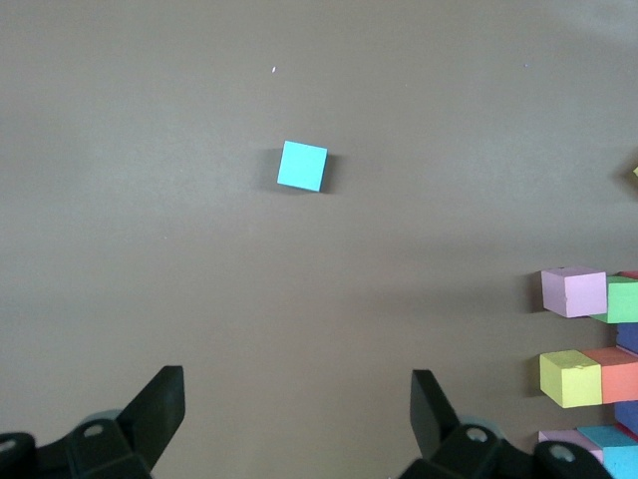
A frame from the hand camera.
- range to the teal-blue block located at (302, 167) from gripper tips: 40.6 cm
